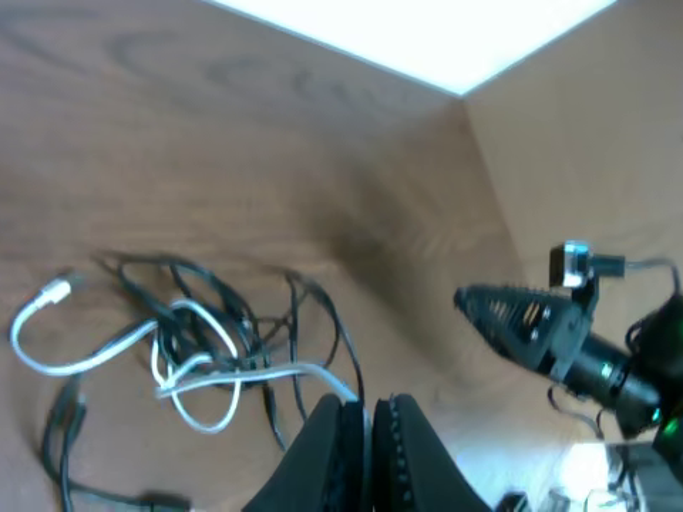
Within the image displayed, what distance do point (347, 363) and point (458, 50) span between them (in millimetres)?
633

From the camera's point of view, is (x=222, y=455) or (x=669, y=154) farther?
(x=669, y=154)

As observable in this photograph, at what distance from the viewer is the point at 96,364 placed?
345 millimetres

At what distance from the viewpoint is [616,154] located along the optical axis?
2.809 feet

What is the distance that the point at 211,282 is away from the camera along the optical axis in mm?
435

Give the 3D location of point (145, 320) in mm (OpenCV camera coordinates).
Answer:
(-157, 52, 381)

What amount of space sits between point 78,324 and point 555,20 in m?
0.912

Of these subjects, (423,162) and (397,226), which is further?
(423,162)

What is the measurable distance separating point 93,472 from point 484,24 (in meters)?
0.831

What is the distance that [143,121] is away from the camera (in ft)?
1.434

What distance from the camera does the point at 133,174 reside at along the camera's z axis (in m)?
0.414

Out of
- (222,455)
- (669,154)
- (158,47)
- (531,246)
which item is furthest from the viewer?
(531,246)

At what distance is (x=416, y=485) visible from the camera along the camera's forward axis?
60 mm

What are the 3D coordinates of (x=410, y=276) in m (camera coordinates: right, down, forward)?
(0.102, 0.030, 0.674)

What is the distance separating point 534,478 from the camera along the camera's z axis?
75.5 cm

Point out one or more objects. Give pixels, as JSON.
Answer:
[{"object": "white cable", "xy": [215, 379]}]

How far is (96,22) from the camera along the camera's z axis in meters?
0.433

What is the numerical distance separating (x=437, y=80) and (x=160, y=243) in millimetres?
728
